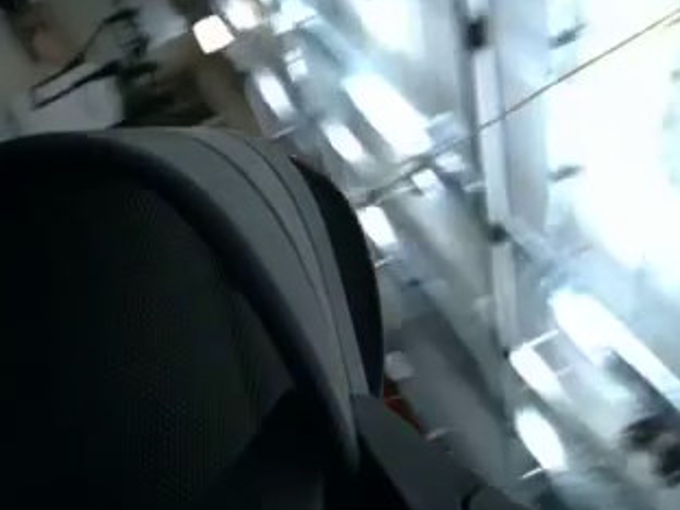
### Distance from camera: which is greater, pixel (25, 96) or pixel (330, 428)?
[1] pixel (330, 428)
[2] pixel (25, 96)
2

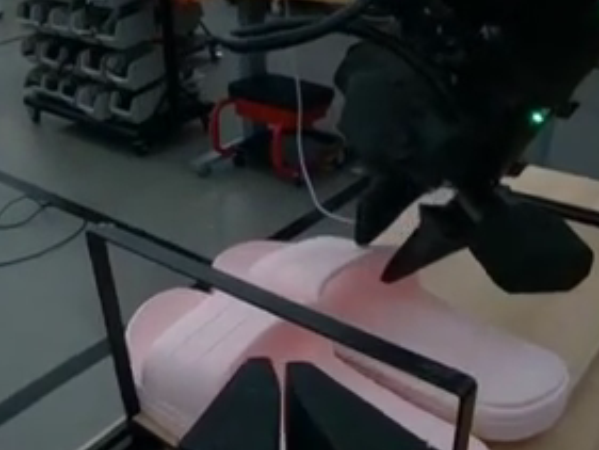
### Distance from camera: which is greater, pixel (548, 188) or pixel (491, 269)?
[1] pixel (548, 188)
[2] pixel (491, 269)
1

